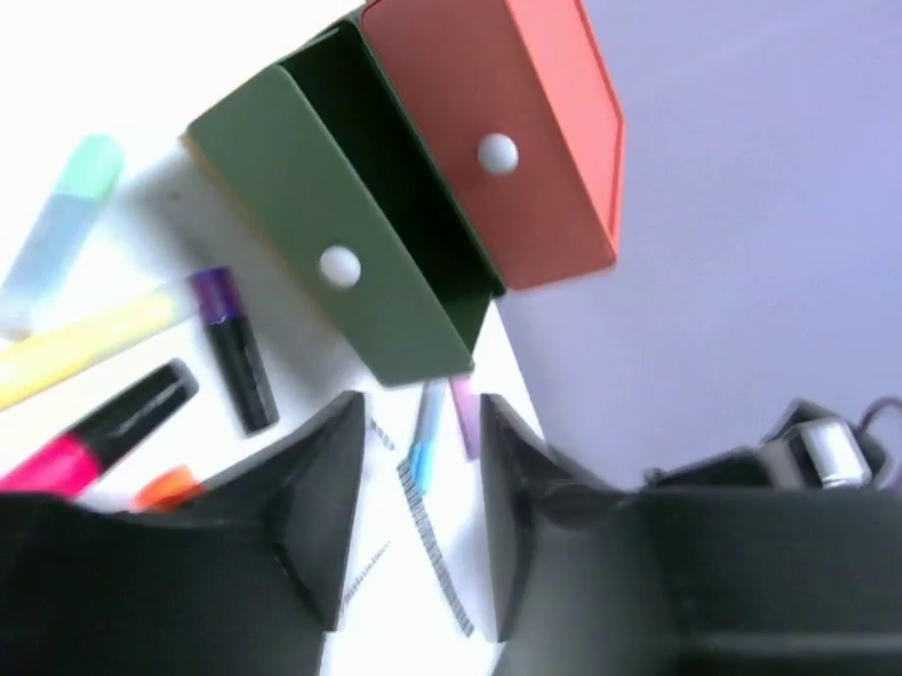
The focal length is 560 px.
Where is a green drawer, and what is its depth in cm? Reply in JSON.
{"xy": [314, 144], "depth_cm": 24.7}
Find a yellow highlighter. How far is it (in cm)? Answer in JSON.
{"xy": [38, 362], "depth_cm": 24.6}
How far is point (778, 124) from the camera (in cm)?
55.5
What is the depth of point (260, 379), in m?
0.349
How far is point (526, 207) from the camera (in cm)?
32.7
